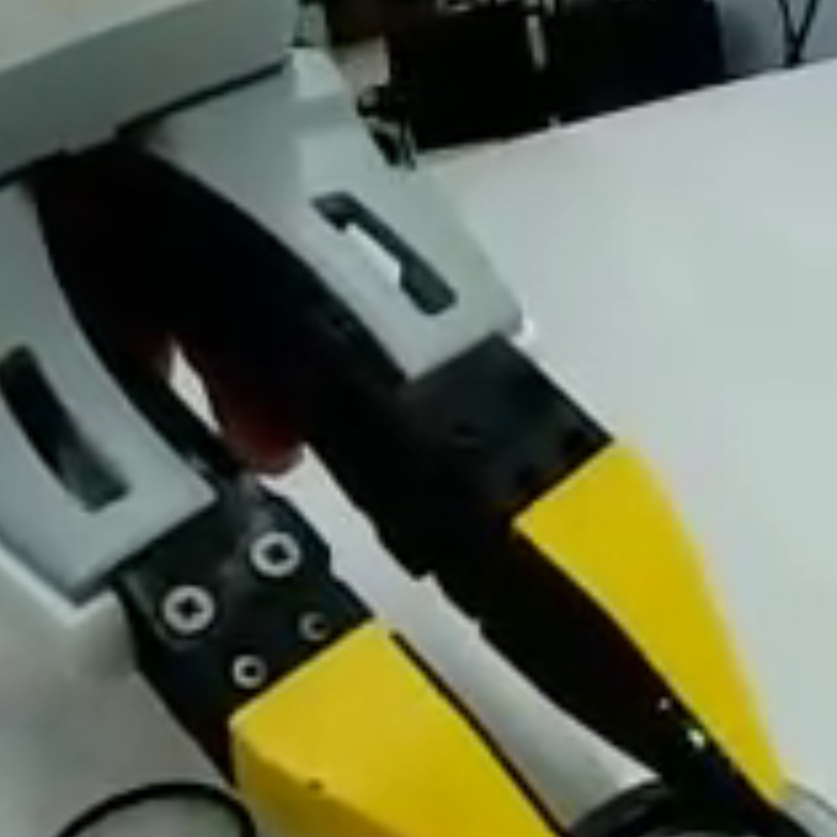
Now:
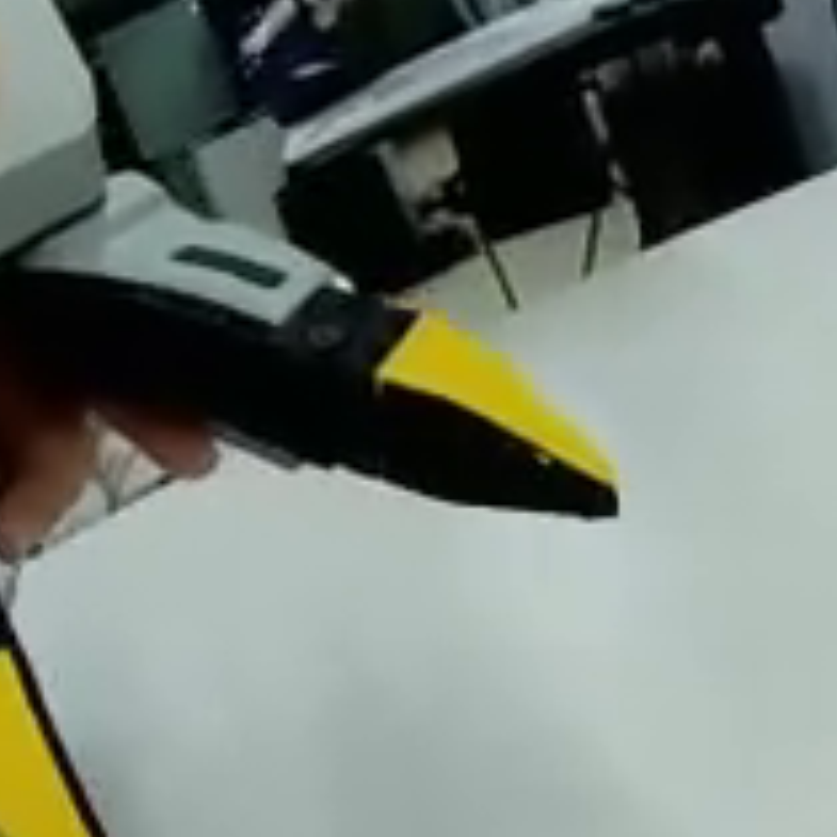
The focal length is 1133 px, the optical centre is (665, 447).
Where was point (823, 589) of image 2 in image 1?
[642, 417]
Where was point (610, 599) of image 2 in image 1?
hidden
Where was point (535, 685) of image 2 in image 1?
hidden
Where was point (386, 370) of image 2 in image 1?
moved
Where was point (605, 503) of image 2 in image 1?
moved
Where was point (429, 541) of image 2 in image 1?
hidden
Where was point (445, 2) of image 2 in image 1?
out of view
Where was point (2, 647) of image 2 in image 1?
moved
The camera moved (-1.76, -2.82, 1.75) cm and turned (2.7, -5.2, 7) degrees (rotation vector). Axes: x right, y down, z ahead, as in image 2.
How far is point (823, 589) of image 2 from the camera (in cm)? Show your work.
In image 1: (642, 417)
Lens distortion: small
With the camera's turn undone = (642, 417) rotated by (-2.7, 5.2, -7) degrees = (744, 467)
Shift in y = 467 − 589 = -122 px
Pixels from centre = 467 − 447 = 20 px
Depth = (focal length × move down − pixels from centre × move ahead) / shift = (1133 × (-2.82) − 20 × 1.75) / (-122) = (-3195.06 − 35) / (-122) = -3230.06 / (-122) = 26.5 cm
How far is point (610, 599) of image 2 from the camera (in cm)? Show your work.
In image 1: hidden, so can't triangulate
Depth by eye ≈ 28.8 cm
